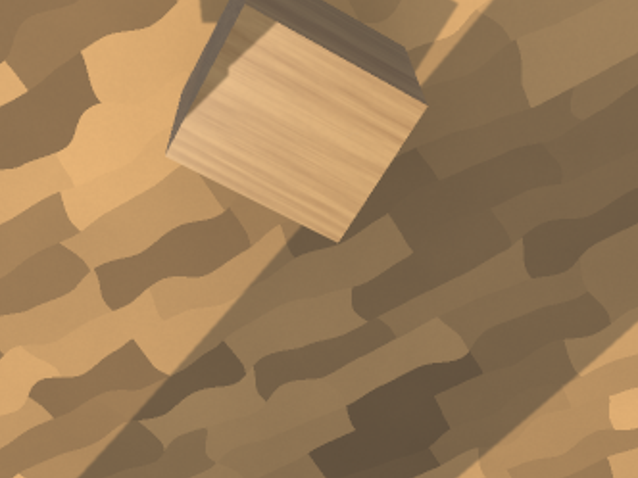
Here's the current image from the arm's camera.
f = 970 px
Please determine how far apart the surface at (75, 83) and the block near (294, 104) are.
About 5.6 centimetres.
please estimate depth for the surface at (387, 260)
About 21.6 centimetres.
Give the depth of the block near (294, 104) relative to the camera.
About 16.3 centimetres.
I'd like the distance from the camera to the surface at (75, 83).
About 19.5 centimetres.
